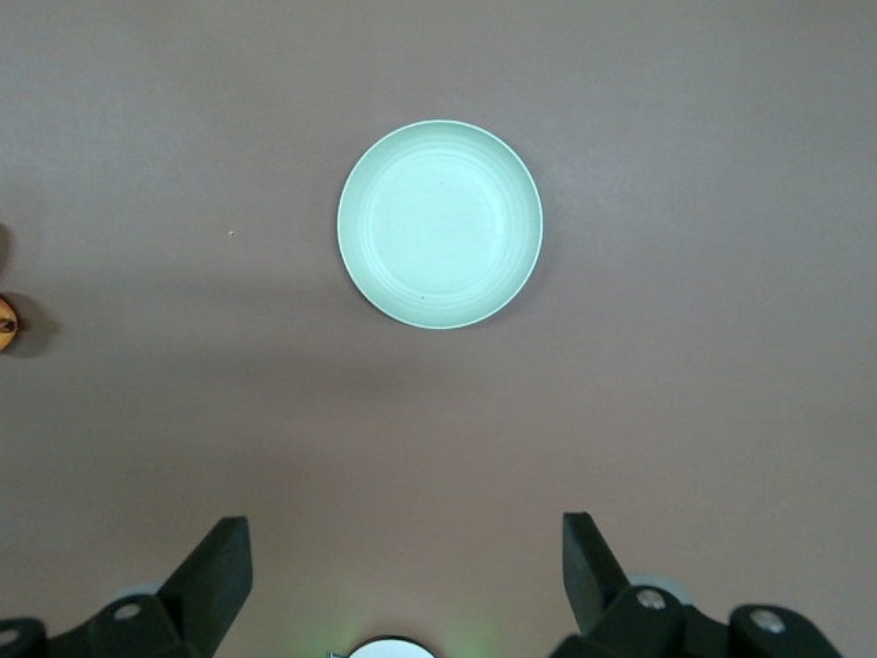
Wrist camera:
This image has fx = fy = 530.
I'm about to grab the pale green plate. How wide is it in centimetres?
around 22.6 centimetres

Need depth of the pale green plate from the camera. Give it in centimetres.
around 59.5 centimetres

